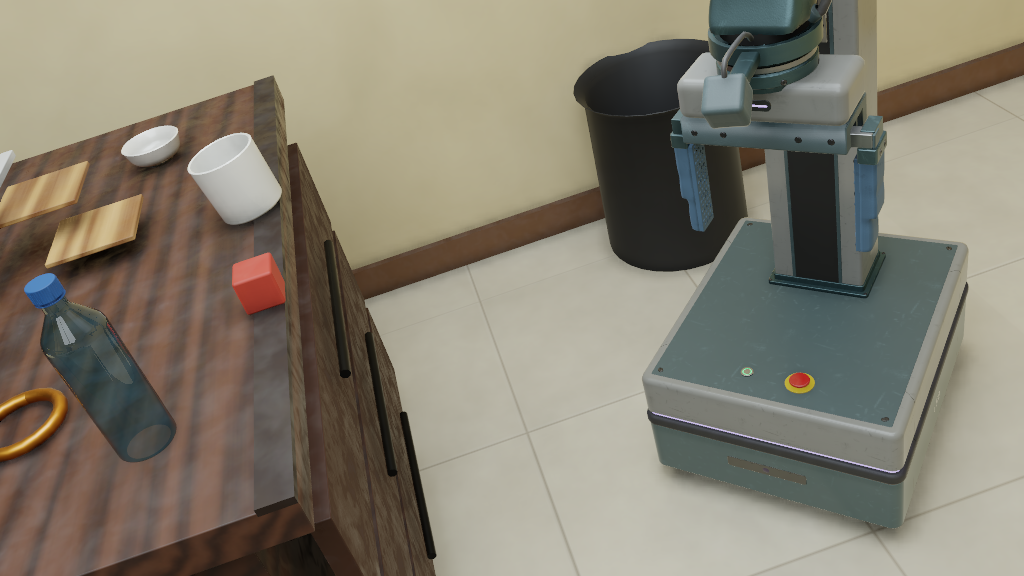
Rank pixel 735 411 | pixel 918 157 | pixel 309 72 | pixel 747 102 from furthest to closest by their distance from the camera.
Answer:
pixel 918 157
pixel 309 72
pixel 735 411
pixel 747 102

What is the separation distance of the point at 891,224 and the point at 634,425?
847mm

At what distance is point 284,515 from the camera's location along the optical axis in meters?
0.877

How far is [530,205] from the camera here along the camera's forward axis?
246.3 cm

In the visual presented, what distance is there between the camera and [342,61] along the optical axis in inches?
84.02

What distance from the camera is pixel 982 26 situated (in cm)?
248.2

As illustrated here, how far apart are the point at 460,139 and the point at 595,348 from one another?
0.639 meters

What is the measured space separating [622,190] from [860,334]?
2.483ft

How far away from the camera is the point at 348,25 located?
6.863ft

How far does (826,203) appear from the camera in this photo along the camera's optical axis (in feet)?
5.154

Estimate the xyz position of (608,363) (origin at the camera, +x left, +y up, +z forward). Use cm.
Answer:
(-21.6, -16.9, 205.5)

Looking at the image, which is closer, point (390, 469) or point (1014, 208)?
point (390, 469)

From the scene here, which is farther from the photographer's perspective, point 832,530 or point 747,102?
point 832,530

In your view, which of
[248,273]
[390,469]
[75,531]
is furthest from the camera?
[390,469]

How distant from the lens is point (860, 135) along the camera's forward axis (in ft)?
1.887

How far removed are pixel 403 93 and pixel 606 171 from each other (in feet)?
1.715

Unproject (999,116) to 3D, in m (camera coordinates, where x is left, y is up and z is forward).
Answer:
(-1.299, 0.457, 2.447)

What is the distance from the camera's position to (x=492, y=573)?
168.7 centimetres

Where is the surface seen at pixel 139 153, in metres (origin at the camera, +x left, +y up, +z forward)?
(0.646, 0.233, 1.592)

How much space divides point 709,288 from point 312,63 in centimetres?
104.9

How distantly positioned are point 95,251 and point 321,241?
1.410 feet

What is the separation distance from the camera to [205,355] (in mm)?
1093

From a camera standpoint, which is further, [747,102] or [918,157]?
[918,157]
